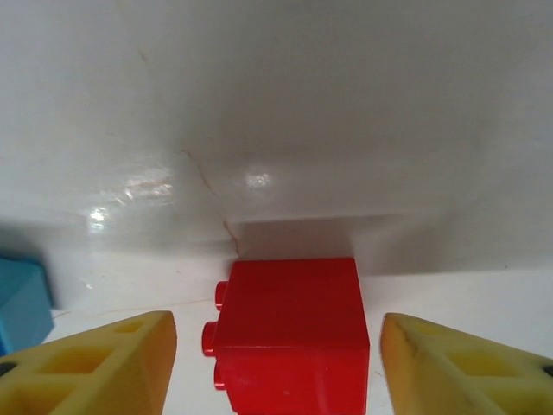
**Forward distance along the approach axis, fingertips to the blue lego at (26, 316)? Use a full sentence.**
Along the tool axis, the blue lego at (26, 316) sits beyond the tool tip by 0.4 inches.

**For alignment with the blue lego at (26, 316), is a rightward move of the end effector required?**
No.

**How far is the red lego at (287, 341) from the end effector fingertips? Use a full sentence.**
The red lego at (287, 341) sits 0.5 inches from the gripper's fingertips.

